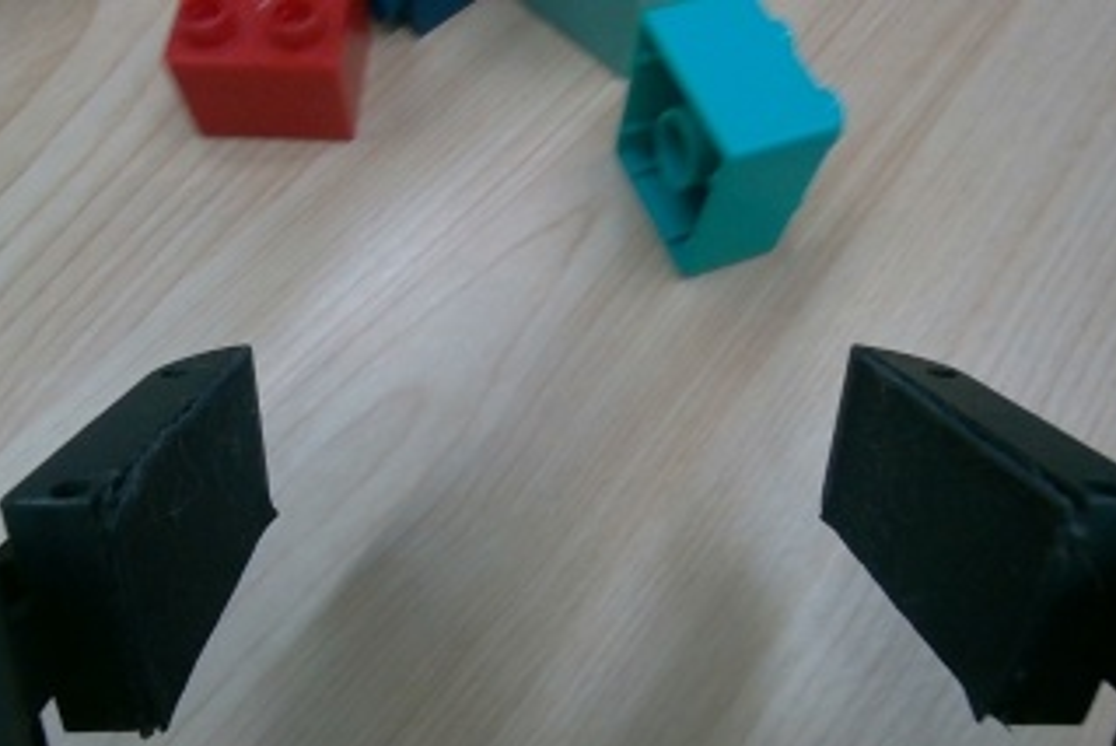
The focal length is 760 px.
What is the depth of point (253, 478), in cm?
9.5
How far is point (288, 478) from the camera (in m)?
0.123
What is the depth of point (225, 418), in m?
0.087
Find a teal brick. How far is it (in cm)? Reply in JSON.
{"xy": [722, 138], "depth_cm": 11.0}
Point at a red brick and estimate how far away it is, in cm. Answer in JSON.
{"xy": [267, 64], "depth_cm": 13.3}
